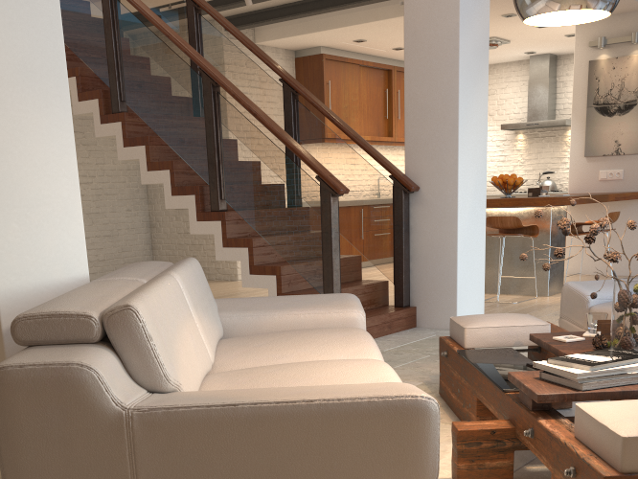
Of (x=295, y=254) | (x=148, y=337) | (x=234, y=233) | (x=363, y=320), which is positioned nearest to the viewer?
(x=148, y=337)

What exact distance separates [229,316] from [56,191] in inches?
37.8

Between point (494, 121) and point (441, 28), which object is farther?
point (494, 121)

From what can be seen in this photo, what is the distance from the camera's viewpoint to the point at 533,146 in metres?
13.2

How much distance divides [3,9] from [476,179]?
3877 mm

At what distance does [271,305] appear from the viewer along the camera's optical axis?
4110 mm

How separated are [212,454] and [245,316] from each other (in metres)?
1.95

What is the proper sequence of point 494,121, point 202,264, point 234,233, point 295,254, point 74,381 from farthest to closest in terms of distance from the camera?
point 494,121 → point 202,264 → point 234,233 → point 295,254 → point 74,381

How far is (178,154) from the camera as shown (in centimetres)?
655

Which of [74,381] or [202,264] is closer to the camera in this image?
[74,381]

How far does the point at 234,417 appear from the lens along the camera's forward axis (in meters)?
2.03

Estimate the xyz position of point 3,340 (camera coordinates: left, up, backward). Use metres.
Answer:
(1.24, -0.39, -3.28)

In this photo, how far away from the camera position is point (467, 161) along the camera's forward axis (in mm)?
6298

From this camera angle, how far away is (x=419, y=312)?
6451mm

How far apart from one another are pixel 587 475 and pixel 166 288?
1.46 metres

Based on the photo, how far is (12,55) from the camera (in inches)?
133

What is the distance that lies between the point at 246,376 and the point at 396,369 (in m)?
2.22

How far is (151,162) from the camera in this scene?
6667mm

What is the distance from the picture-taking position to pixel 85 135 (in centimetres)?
1078

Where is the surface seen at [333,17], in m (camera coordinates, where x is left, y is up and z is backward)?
(-0.16, 2.43, -10.23)

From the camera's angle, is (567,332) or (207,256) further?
(207,256)

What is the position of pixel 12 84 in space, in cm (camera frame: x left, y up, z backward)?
(116, 57, -337)

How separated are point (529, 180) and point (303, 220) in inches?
318
